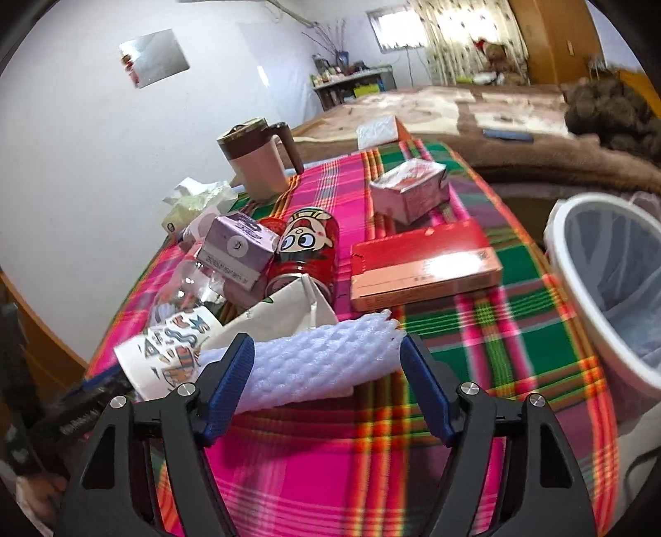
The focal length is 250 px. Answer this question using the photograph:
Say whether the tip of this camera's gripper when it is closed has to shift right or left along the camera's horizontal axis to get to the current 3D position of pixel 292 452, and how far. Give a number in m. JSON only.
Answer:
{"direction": "left", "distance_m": 0.020}

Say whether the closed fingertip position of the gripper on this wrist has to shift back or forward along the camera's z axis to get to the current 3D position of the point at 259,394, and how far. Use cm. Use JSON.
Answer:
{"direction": "back", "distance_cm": 1.9}

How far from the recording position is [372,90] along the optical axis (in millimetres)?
1863

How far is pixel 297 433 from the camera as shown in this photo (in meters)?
0.13

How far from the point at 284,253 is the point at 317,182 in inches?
9.38

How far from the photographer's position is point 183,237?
30.6cm

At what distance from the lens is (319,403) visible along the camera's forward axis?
140 mm

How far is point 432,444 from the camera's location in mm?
100

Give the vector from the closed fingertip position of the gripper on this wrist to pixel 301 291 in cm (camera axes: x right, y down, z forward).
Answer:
(-1.5, -2.6, 2.4)

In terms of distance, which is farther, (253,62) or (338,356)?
(253,62)

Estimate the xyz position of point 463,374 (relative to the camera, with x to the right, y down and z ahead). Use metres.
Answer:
(0.078, 0.056, 0.120)

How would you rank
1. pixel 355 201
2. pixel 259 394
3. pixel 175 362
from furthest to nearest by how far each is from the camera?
pixel 355 201, pixel 175 362, pixel 259 394

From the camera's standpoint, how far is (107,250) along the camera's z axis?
2.898 feet

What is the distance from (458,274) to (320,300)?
0.09 metres

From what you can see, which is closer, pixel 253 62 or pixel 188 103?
pixel 188 103

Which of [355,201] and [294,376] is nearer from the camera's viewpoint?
[294,376]

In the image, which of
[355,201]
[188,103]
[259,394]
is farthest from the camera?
[188,103]

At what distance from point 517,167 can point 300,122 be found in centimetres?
199.2

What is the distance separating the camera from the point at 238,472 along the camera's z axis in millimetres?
116

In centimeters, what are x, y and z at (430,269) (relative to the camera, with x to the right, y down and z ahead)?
(7.2, -0.4, 16.3)

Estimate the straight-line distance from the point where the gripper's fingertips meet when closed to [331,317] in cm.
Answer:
3.0

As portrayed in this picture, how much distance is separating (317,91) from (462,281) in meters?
2.61

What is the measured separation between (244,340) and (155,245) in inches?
52.39

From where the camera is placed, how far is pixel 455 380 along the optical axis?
74 mm

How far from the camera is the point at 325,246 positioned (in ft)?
0.61

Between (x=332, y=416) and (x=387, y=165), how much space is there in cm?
33.7

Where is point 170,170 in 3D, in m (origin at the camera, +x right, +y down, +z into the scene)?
(-0.831, -0.562, 1.112)
